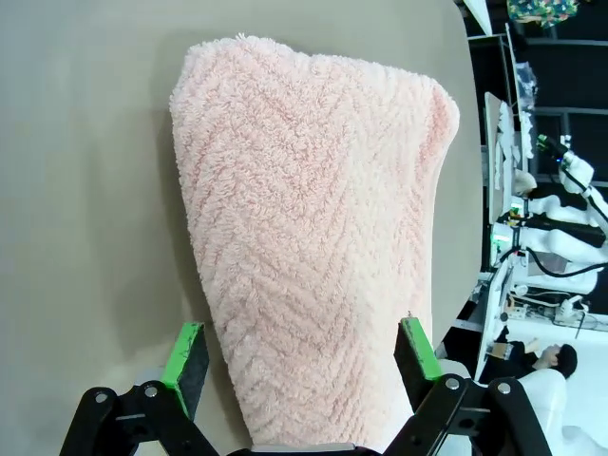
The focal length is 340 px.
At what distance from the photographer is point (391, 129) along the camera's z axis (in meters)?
0.166

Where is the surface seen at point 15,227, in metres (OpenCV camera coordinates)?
(-0.107, -0.002, 0.096)

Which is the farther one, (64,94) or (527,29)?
(527,29)

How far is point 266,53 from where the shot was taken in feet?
0.370

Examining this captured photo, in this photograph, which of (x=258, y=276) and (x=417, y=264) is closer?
(x=258, y=276)

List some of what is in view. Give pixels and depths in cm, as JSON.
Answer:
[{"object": "towel", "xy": [313, 247], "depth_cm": 13.3}]

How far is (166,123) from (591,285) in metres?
2.510

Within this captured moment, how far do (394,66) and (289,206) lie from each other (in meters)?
0.264

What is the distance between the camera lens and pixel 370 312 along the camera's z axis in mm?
160

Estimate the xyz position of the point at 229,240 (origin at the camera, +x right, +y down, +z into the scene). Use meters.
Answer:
(-0.027, 0.003, 0.123)

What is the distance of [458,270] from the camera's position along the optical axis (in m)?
0.547

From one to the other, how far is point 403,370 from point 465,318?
190.5 centimetres

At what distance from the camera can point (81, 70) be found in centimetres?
10.9

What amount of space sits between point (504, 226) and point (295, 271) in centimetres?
167.2

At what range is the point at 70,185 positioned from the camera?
11.3 centimetres

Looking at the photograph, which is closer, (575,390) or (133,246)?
(133,246)

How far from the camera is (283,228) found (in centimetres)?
12.7

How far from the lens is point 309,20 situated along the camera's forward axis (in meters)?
0.211
